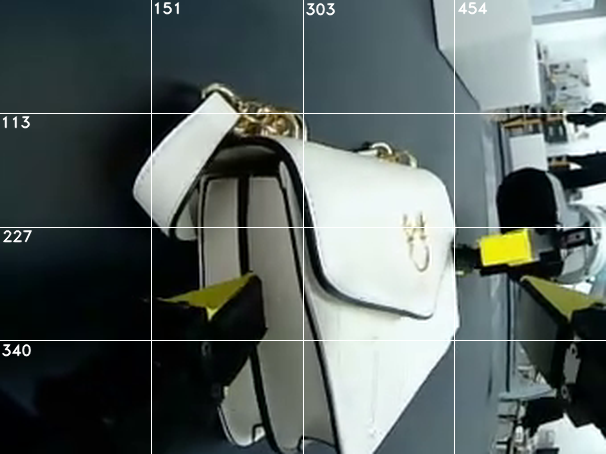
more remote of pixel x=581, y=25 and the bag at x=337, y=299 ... pixel x=581, y=25
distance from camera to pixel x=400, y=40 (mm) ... 360
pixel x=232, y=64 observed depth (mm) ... 174
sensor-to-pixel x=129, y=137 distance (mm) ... 132
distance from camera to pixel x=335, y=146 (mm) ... 254
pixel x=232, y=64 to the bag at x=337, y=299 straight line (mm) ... 122
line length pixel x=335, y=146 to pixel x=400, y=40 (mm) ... 196
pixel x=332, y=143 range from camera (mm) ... 251
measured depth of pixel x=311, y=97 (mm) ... 230
